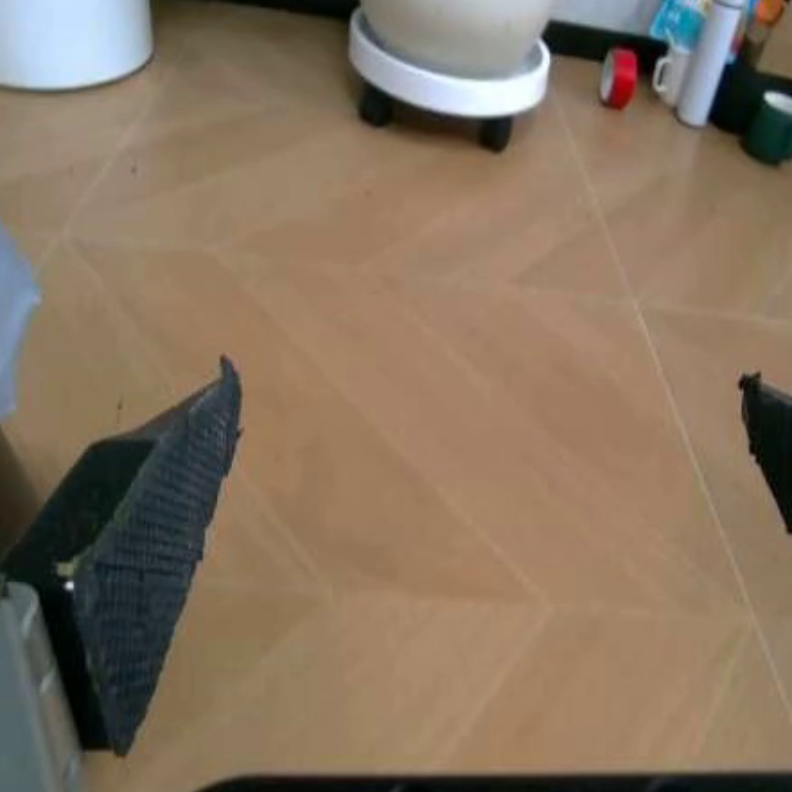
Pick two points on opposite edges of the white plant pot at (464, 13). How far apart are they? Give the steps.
Actual size ≈ 31.1 cm
Opposite edges: (367, 13), (548, 13)
Apparent size = 548 - 367 = 181 px
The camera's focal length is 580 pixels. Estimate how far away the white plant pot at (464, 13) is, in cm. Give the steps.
Distance from the camera = focal length * actual size / apparent size = 580 * 31.1 / 181 = 99.7 cm
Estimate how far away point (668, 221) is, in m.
1.008
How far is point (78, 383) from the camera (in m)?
0.614
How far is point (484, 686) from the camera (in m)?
0.482
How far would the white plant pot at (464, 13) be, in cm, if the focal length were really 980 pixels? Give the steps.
Distance from the camera = focal length * actual size / apparent size = 980 * 31.1 / 181 = 168.4 cm
